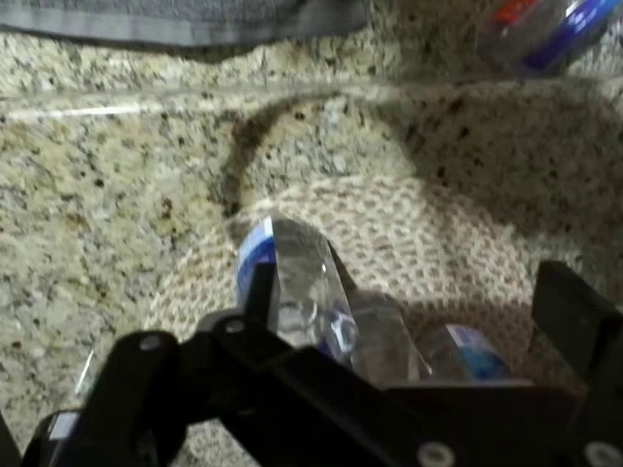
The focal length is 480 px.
[INFO] the point at (400, 425) vs the grey towel at (162, 20) closest: point at (400, 425)
[INFO] foreground pick, the point at (408, 100) vs the point at (109, 333): point at (408, 100)
[INFO] distant one of the point at (176, 211), the point at (435, 322): point at (435, 322)
